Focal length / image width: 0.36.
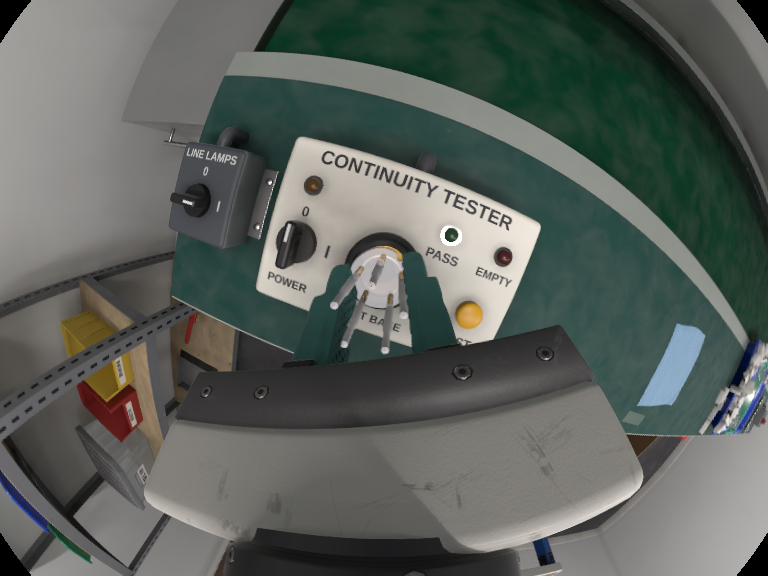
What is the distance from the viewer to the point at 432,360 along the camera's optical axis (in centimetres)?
6.3

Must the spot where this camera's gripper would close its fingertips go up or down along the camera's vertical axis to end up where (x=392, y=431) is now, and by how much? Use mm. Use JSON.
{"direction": "down", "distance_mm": 36}

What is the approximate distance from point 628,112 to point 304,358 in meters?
0.422

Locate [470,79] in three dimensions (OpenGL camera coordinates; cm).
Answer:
(8.6, 20.7, -20.8)

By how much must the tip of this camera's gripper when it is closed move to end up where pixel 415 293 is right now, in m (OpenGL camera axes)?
(0.016, -0.010, 0.043)

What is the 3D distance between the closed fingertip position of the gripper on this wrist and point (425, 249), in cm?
5.5

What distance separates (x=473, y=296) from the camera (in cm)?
19.9

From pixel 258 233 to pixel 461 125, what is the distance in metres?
0.221

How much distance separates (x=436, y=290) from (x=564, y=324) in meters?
0.235

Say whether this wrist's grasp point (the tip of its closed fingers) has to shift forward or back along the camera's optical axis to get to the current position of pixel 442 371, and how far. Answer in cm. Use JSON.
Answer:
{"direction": "back", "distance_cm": 9.3}

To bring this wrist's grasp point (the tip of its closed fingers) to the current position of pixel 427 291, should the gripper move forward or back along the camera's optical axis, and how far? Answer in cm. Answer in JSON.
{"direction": "back", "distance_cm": 4.3}

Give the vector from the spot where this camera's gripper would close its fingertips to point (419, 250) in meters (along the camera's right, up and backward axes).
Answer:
(0.028, 0.019, -0.041)

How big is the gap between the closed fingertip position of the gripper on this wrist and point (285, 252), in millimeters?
69

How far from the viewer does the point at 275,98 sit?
0.216 meters

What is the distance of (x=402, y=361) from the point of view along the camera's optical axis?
0.064m

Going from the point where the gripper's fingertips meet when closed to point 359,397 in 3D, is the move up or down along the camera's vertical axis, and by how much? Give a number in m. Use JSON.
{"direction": "down", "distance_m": 0.032}

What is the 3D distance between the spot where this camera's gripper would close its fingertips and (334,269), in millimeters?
25

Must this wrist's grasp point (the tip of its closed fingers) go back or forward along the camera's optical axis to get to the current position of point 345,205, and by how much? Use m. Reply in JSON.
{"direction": "forward", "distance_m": 0.036}

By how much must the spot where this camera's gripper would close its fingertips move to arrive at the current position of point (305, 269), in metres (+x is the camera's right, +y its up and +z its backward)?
(-0.057, 0.006, -0.049)

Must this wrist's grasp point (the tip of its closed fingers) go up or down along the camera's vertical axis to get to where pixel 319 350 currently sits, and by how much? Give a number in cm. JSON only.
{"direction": "down", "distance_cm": 3.0}
